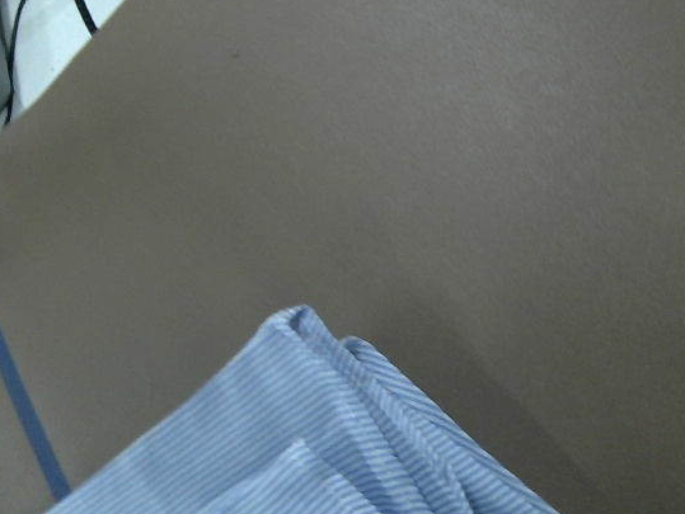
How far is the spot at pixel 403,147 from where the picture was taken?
9.0 in.
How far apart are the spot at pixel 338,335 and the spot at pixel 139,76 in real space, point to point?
6.6 in.
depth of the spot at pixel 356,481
7.6 in.
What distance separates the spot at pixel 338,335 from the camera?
8.9 in.
